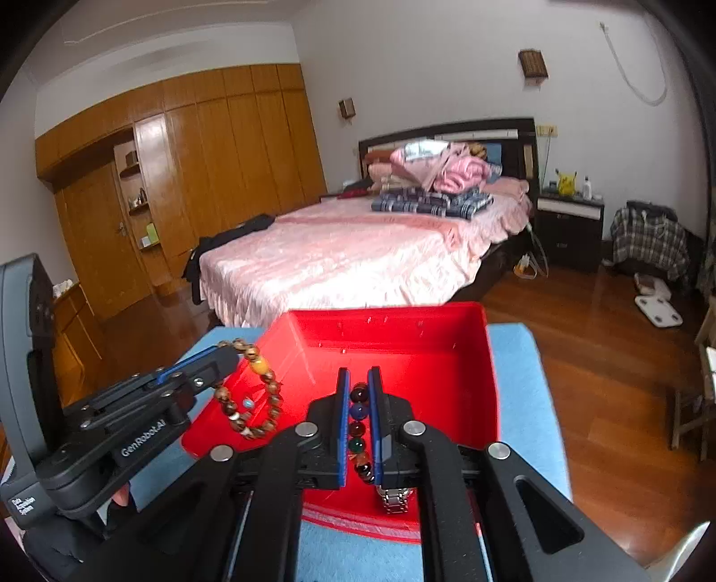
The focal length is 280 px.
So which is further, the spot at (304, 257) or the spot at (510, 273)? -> spot at (510, 273)
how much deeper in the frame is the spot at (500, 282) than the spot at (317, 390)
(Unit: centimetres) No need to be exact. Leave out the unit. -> 114
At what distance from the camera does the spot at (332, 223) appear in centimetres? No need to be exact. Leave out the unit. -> 140
